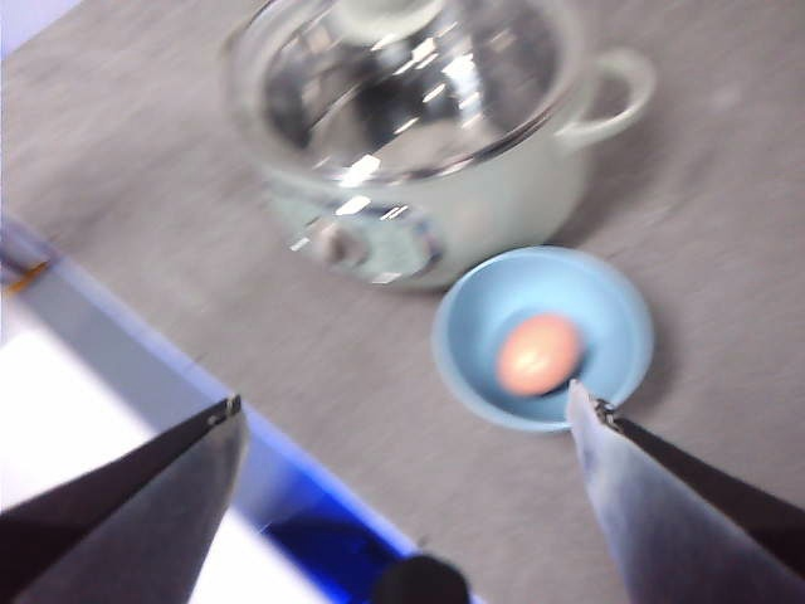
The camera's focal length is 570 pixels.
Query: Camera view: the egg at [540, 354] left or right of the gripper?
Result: Right.
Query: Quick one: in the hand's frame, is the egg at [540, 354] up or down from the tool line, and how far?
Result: Down: 0.085m.
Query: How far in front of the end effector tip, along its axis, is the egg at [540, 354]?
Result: ~0.198m.
